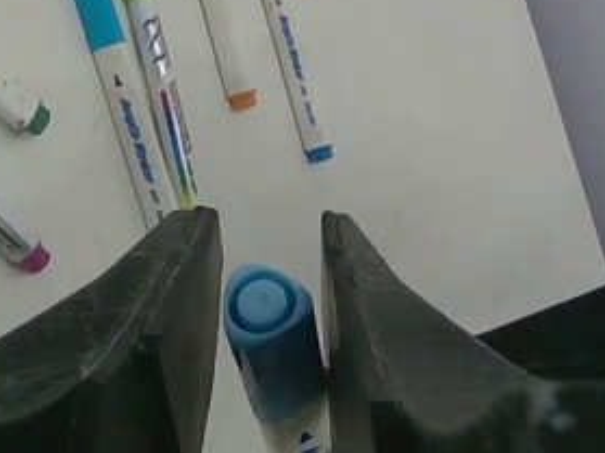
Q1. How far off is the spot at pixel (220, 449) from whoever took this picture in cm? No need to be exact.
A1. 33

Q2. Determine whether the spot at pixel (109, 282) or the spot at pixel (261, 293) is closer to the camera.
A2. spot at pixel (109, 282)

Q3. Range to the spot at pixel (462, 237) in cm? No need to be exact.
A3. 52

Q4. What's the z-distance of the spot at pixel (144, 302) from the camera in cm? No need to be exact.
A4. 10

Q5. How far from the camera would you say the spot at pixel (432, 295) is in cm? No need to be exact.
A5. 48

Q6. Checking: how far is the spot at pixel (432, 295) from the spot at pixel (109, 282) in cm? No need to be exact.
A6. 38

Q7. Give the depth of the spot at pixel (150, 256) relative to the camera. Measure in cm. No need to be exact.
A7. 12

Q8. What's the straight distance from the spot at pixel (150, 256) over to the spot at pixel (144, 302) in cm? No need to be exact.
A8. 2

